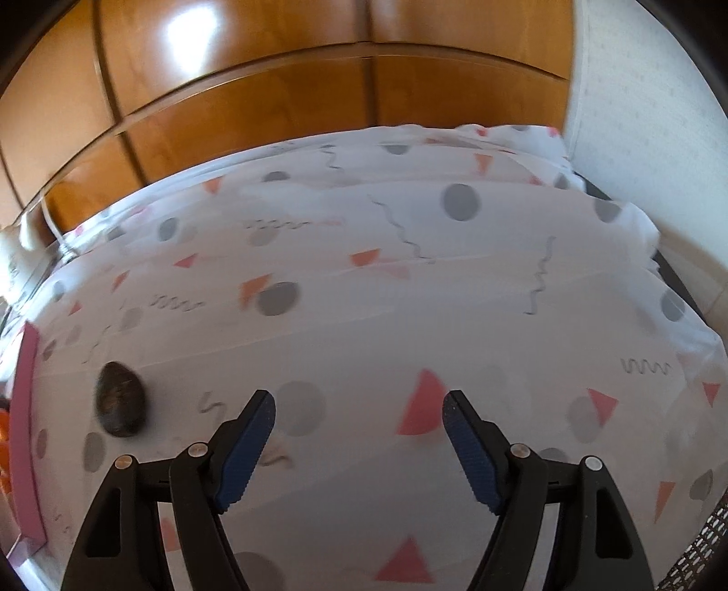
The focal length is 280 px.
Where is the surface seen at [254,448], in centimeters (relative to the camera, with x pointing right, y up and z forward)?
(-3.7, -4.7, 8.7)

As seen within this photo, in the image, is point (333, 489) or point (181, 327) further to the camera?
point (181, 327)

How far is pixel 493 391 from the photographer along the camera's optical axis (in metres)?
0.132

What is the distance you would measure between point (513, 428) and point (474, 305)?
0.265 ft

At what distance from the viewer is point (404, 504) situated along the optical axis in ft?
0.336

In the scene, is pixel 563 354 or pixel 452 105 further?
pixel 452 105

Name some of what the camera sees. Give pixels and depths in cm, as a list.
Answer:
- thin patterned tablecloth (455, 296): 17.3 cm

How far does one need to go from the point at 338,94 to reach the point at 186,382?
0.388 meters

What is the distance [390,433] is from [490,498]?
0.068 metres

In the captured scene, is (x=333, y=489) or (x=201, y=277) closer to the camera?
(x=333, y=489)

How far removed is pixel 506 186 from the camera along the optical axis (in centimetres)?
18.0

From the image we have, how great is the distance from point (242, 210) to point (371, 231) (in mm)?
142

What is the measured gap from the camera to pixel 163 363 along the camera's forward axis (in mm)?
159

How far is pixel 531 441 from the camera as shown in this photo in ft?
0.368

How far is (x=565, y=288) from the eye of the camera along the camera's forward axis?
0.544 feet

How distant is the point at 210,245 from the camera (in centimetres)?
23.6

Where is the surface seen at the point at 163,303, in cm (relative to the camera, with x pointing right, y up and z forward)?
(-16.3, 1.1, 19.5)

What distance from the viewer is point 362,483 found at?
4.34 inches
